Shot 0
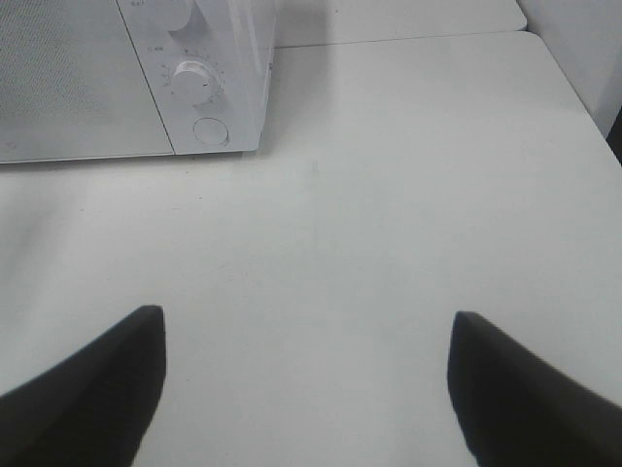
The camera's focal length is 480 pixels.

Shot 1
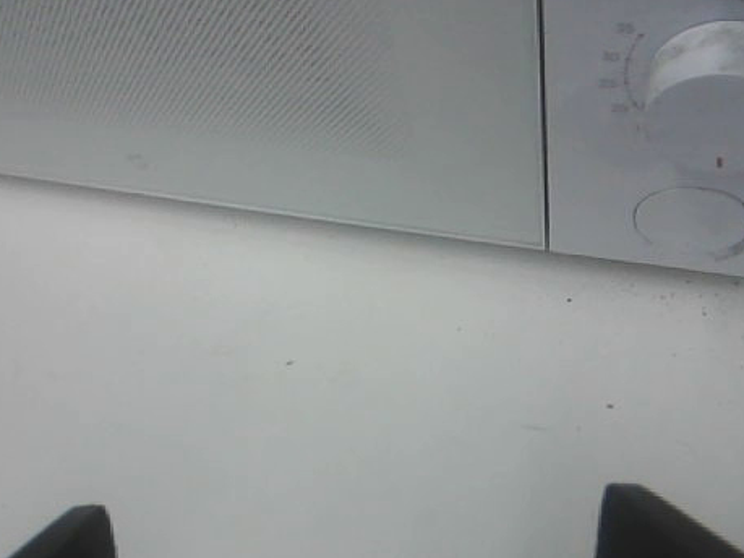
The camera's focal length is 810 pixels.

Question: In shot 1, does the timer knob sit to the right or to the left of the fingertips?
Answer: right

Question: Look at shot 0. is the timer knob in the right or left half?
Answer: left

